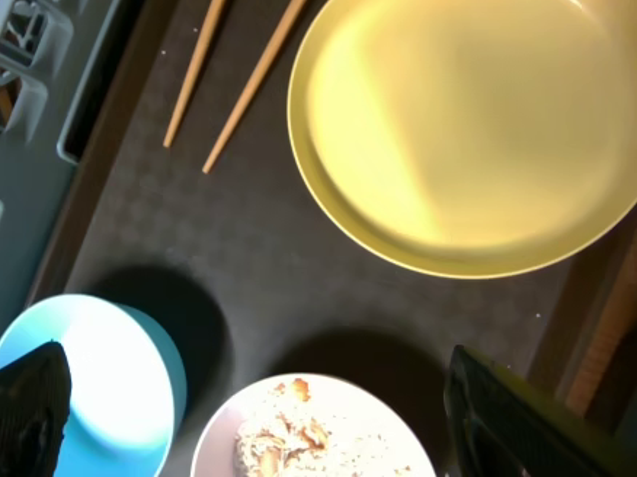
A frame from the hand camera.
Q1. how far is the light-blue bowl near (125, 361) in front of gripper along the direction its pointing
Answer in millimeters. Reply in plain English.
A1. The light-blue bowl: 157 mm.

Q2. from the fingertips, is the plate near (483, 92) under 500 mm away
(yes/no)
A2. Yes

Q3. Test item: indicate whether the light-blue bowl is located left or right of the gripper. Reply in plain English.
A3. Going by the photo, left.

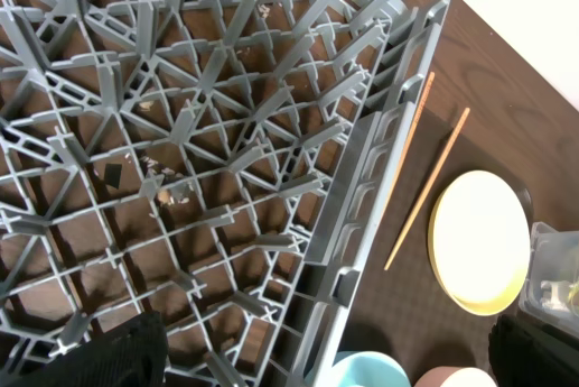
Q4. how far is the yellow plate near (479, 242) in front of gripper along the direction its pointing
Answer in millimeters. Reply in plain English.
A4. The yellow plate: 346 mm.

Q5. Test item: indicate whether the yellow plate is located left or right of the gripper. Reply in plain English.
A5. Going by the photo, right.

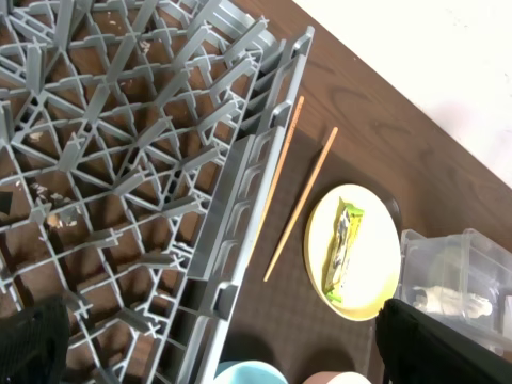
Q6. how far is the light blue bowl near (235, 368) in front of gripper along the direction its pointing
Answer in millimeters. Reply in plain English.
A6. The light blue bowl: 161 mm.

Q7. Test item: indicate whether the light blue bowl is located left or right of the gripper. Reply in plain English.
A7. Going by the photo, right.

